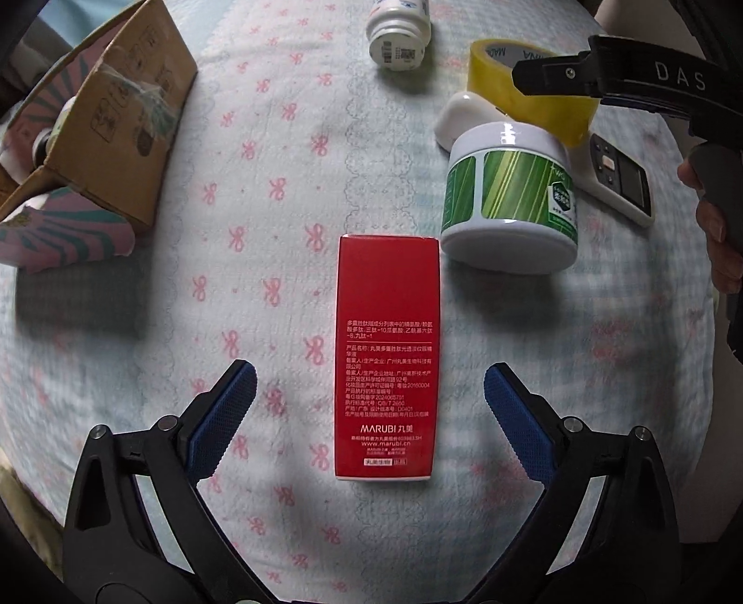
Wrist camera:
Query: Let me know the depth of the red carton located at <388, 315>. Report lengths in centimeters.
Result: Looks like 11.1 cm.
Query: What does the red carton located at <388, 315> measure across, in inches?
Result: It measures about 1.6 in.
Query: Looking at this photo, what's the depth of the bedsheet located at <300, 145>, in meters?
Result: The bedsheet located at <300, 145> sits about 0.161 m away.
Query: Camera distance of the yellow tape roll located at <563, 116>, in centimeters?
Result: 11.8 cm.
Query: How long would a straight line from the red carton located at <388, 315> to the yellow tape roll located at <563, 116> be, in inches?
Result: Best guess: 6.0 in.
